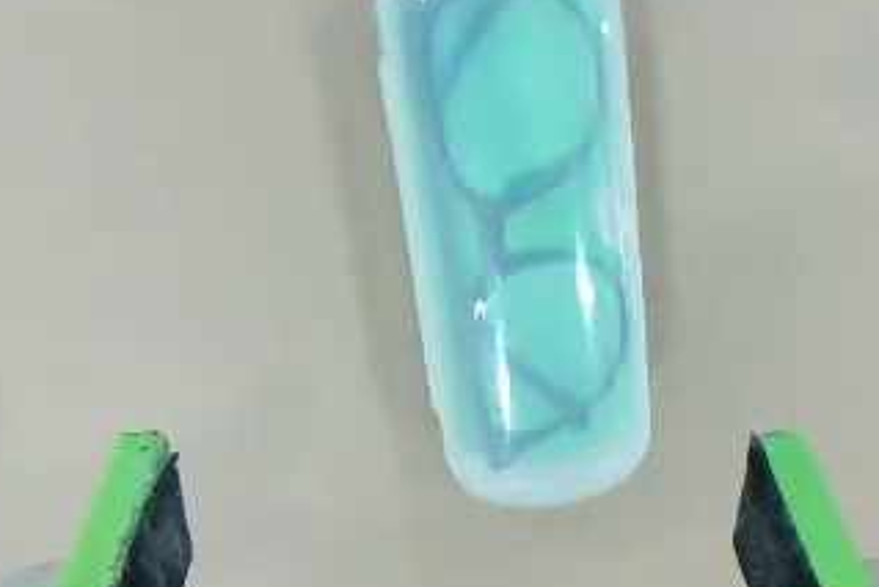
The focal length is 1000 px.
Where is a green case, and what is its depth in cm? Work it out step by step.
Pixel: (511, 249)
Edge pixels: (403, 223), (634, 206)
Span in the image = √((634 − 403)² + (223 − 206)²) = 232 px
Actual span ≈ 6.2 cm
Depth = focal length × actual span ÷ span in the image = 1000 × 6.2 ÷ 232 = 26.7 cm
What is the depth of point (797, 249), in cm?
29.4
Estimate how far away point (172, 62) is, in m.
0.26
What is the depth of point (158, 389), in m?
0.29
